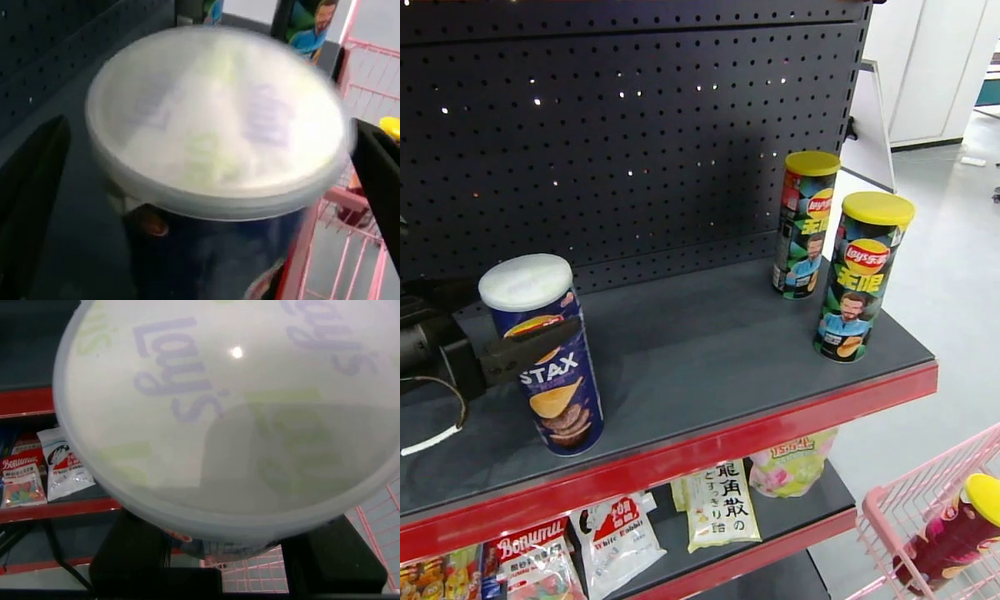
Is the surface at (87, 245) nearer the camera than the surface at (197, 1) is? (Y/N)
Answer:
Y.
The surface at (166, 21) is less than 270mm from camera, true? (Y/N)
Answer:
N.
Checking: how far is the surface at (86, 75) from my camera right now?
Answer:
448mm.
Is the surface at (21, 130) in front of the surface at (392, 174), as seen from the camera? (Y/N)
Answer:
N.
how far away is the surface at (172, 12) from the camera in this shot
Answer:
578mm.
